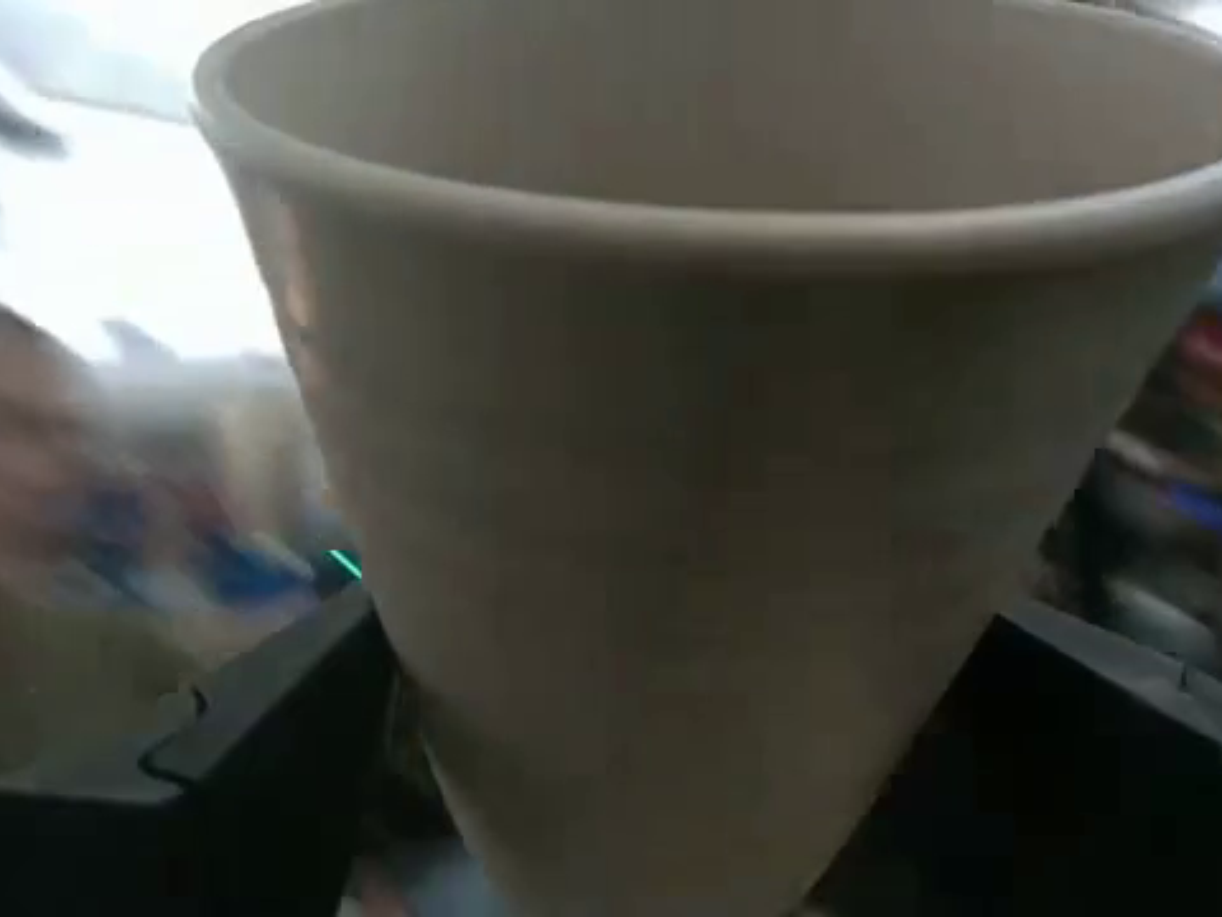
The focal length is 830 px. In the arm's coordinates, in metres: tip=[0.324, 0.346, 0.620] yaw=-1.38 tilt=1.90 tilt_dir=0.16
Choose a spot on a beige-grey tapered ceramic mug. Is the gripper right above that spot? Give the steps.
Beige-grey tapered ceramic mug: at (731, 266)
Where the gripper would land: (647, 601)
Error right in the picture ≈ 0.000 m
Error up in the picture ≈ -0.066 m, after correcting for the viewing angle (in raw pixels, the point is above the landing spot)
Picture right, in the arm's axes = (cos(yaw), sin(yaw)) = (cos(-1.38), sin(-1.38)) = (0.190, -0.982)
Picture up, in the arm's axes = (-sin(yaw), cos(yaw)) = (0.982, 0.190)
Move = error right * picture right + error up * picture up = 0.000 * (0.190, -0.982) + (-0.066) * (0.982, 0.190) = (-0.065, -0.013) m
New position = tip + move = (0.324, 0.346) + (-0.065, -0.013) = (0.259, 0.333) m
Distance to move = sqrt((-0.065)^2 + (-0.013)^2) = 0.066 m
Lined up (within 0.02 m)? 0.066 >= 0.02, so no
